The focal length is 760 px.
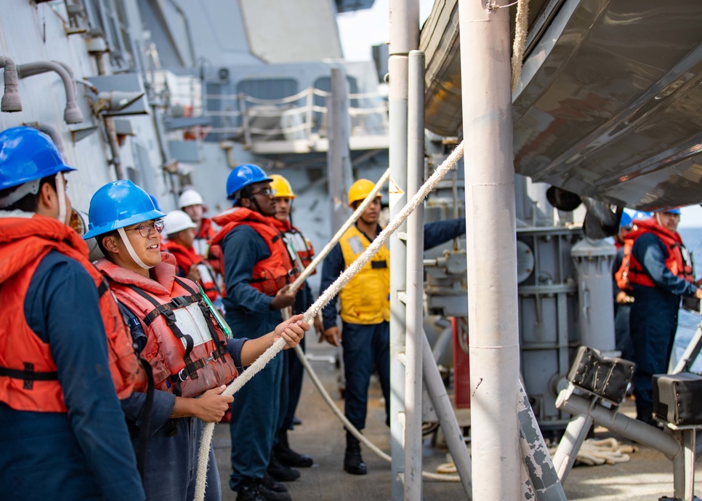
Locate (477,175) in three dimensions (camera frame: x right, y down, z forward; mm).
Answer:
(438, -259, 2635)

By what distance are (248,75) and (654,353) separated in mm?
16203

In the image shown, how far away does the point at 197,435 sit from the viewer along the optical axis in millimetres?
2849

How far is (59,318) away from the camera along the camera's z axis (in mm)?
1989

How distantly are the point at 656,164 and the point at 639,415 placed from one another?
3069mm

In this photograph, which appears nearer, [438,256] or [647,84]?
[647,84]

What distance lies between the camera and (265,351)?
287 cm

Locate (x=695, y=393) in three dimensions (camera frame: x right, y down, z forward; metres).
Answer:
(1.67, 0.69, 3.69)

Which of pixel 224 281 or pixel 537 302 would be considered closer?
pixel 224 281

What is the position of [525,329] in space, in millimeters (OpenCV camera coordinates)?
(1275, 575, 5579)

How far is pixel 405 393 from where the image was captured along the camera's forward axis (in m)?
3.74

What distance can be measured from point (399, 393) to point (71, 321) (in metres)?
2.18

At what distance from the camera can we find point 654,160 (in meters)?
3.47

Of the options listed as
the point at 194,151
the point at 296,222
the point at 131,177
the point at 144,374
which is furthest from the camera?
the point at 296,222

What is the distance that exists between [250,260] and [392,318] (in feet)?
3.76

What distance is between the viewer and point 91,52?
6742 millimetres

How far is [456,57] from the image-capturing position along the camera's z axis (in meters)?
3.53

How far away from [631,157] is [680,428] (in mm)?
1318

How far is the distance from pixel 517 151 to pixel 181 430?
2.58 meters

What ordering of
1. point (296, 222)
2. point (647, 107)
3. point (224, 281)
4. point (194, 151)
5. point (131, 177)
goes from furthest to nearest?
point (296, 222) > point (194, 151) > point (131, 177) > point (224, 281) > point (647, 107)

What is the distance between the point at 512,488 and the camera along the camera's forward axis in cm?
275

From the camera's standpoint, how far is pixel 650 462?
520 centimetres

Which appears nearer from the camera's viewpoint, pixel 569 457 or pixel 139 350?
pixel 139 350
